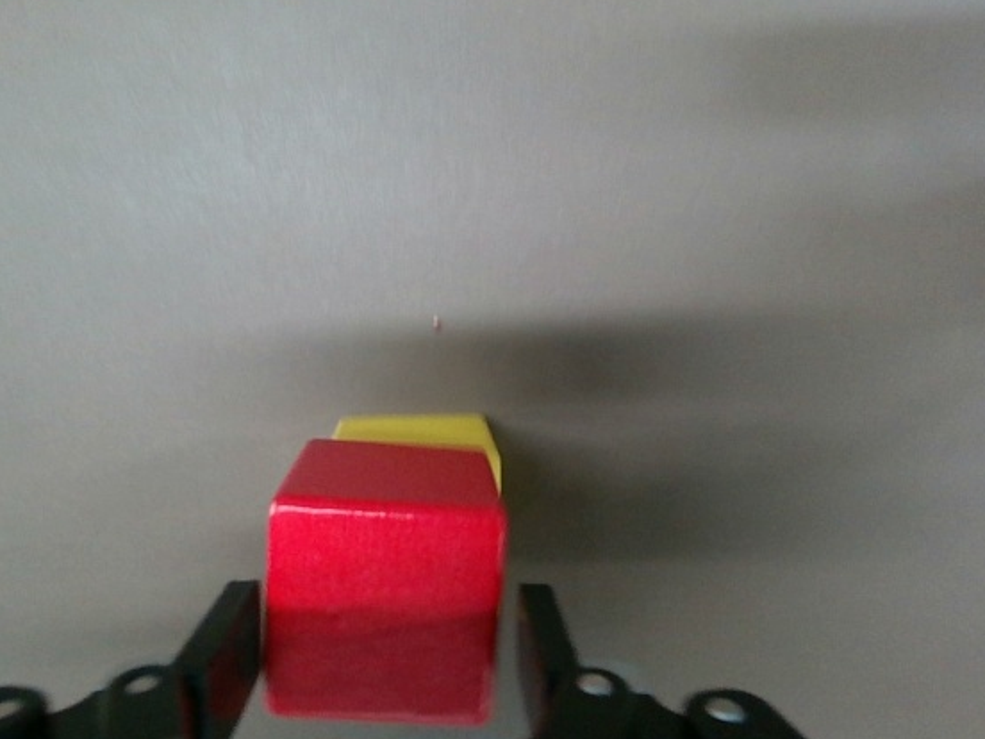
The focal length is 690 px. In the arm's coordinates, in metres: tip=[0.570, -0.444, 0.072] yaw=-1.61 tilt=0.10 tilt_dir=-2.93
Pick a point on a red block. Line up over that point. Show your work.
Red block: pixel (386, 588)
Where the gripper would land: (388, 617)
Offset right in the image ≈ 0.000 m
Offset up in the image ≈ 0.016 m
Image right, in the arm's axes = (cos(yaw), sin(yaw)) = (cos(-1.61), sin(-1.61)) = (-0.039, -0.999)
Image up, in the arm's axes = (-sin(yaw), cos(yaw)) = (0.999, -0.039)
Move = offset right × image right + offset up × image up = 0.000 × (-0.039, -0.999) + 0.016 × (0.999, -0.039) = (0.016, -0.001) m
Target = tip + move = (0.570, -0.444) + (0.016, -0.001) = (0.586, -0.445) m
Length of the move = √(0.016² + (-0.001)²) = 0.016 m
Lined up to begin with (within 0.02 m)? 0.016 < 0.02, so yes
